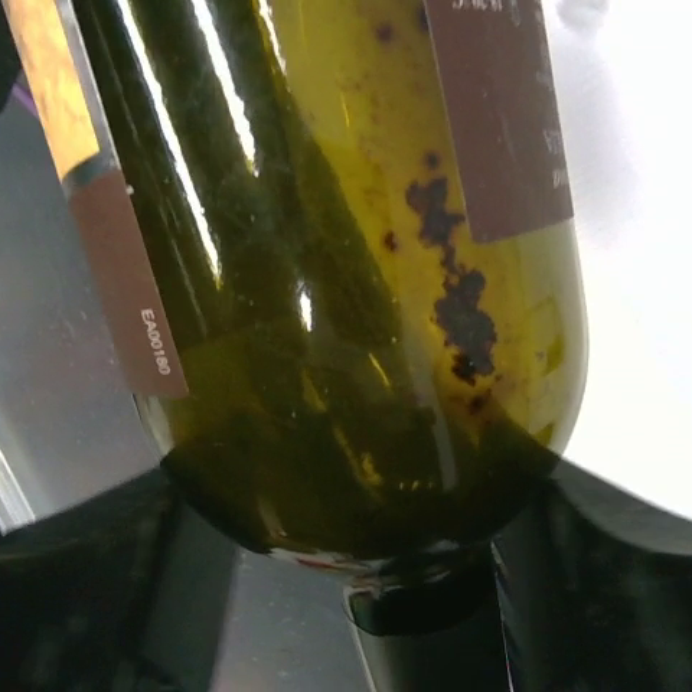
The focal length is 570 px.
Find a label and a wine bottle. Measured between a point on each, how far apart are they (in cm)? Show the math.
Label: at (488, 42), depth ≈ 8.1 cm
Wine bottle: at (376, 352), depth ≈ 7.7 cm
Gap in the image plane ≈ 4.7 cm
Depth gap = 8.1 − 7.7 = 0.4 cm
Distance = √(gap in the image plane² + depth gap²) = √(4.7² + 0.4²) = 4.7 cm
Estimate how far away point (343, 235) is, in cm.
7.3
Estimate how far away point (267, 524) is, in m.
0.09
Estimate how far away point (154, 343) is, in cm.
8.4
